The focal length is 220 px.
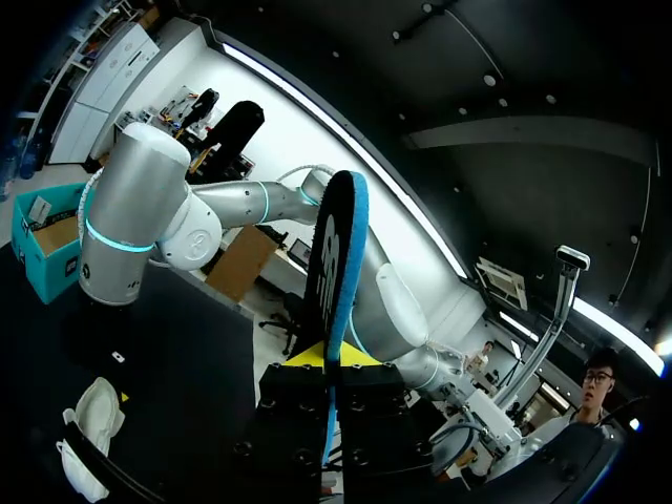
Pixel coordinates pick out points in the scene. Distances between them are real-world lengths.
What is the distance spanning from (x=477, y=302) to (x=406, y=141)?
3935 millimetres

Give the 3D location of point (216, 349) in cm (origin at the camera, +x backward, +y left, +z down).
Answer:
(-65.3, 41.0, 32.1)

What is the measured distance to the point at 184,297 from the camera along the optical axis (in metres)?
0.728

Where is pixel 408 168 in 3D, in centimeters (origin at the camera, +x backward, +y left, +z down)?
(-303.7, -113.5, -134.6)

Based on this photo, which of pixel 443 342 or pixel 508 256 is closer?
pixel 508 256

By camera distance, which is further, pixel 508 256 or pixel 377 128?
pixel 508 256

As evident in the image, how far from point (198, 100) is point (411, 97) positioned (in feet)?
8.350

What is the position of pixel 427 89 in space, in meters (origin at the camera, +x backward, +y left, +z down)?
(-1.788, -1.050, -1.876)

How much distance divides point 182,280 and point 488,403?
47.43 inches

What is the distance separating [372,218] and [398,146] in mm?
1239

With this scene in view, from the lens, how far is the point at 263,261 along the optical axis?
2328mm

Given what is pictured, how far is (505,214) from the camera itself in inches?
100.48

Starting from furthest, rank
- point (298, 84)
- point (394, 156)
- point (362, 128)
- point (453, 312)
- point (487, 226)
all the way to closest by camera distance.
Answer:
1. point (453, 312)
2. point (487, 226)
3. point (394, 156)
4. point (362, 128)
5. point (298, 84)

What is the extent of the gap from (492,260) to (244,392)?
13.217ft

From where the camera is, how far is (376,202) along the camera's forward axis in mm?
3461

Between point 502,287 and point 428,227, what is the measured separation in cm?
171.5

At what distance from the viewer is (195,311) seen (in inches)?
28.54

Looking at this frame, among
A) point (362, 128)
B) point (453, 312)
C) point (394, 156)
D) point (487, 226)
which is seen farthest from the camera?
point (453, 312)

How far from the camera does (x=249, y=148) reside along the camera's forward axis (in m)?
2.671

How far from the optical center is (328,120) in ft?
8.550

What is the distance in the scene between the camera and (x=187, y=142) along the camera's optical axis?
6.633ft

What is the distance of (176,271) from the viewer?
2.668 feet

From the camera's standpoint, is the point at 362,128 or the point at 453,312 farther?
the point at 453,312
